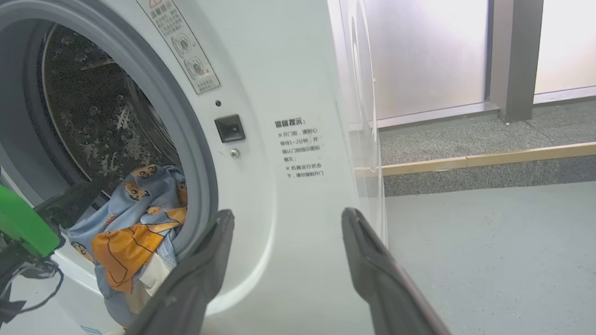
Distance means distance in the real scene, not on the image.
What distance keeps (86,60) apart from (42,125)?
0.166 meters

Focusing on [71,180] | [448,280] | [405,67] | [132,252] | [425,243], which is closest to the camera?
[132,252]

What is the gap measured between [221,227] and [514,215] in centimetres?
81.8

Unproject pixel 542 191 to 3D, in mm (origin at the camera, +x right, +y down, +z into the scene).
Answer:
(652, 64, 736)

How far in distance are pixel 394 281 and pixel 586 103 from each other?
3.994 ft

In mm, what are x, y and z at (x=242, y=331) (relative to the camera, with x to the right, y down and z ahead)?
(-71, 209, 337)

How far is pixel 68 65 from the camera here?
41.8cm

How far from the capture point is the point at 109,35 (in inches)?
8.36

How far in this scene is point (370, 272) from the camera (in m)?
0.078

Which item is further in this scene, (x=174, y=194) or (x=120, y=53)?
(x=174, y=194)

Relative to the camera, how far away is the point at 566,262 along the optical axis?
1.799ft

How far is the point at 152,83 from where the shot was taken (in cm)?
22.1

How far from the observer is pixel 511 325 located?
1.536ft

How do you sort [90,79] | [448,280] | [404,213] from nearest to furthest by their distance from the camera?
[90,79]
[448,280]
[404,213]

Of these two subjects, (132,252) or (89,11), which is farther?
(132,252)

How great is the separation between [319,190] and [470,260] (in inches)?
22.20

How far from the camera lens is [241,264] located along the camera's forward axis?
30.2cm

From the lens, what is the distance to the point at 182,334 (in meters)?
0.065

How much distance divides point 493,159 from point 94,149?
36.56 inches

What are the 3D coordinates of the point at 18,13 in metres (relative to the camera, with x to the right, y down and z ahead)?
(-0.247, -0.137, 0.223)

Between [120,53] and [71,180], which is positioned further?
[71,180]

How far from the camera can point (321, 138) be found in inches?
7.47

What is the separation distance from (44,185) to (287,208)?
373 mm
